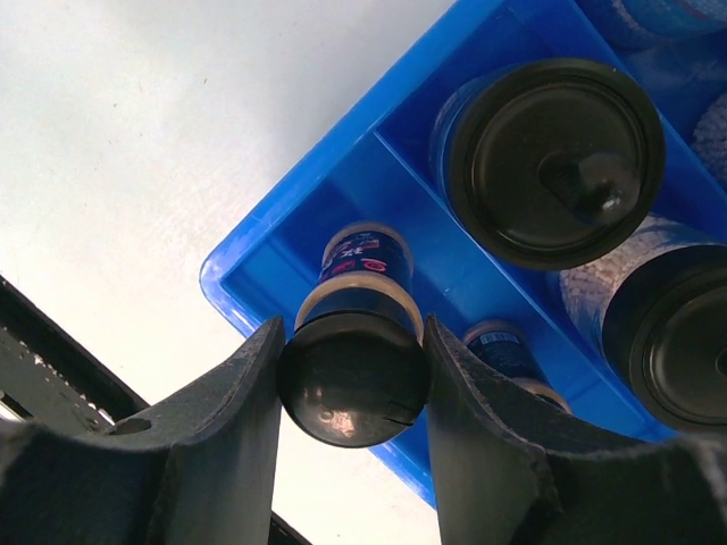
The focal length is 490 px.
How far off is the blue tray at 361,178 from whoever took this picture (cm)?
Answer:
Somewhere near 25.4 centimeters.
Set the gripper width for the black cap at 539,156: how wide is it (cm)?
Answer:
6.1 centimeters wide.
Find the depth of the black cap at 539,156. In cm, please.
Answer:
That's 14.0 centimeters.
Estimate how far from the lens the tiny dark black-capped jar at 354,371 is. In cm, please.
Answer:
That's 12.2 centimeters.
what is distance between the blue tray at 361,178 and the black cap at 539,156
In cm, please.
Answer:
Close to 12.6 centimeters.
